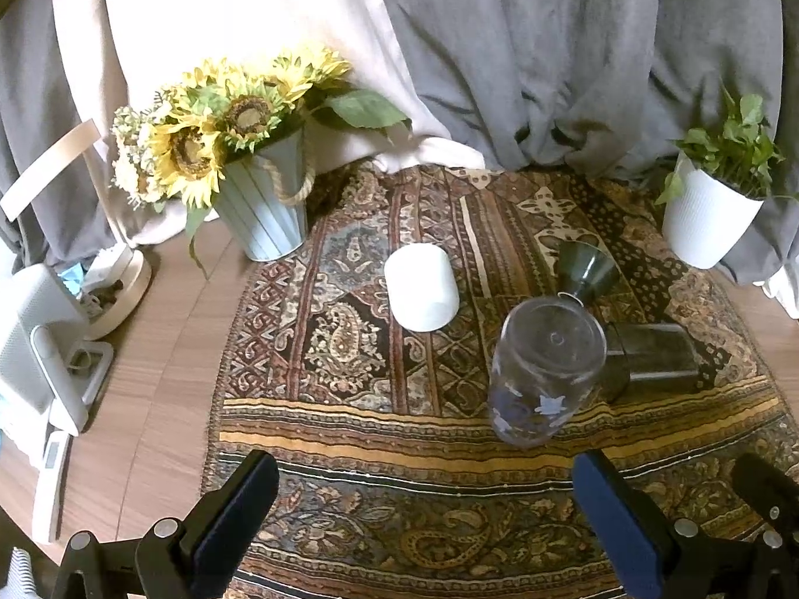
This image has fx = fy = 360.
From the camera's viewpoint, the closer of the white cup and the sunflower vase located at (265, 227) is the white cup.
A grasp on the white cup requires a jaw opening of about 63 millimetres.
The patterned cloth located at (424, 563) lies at roughly 235 millimetres from the camera.
Along the camera's viewing axis, the white plant pot located at (703, 221) is 352 millimetres out.
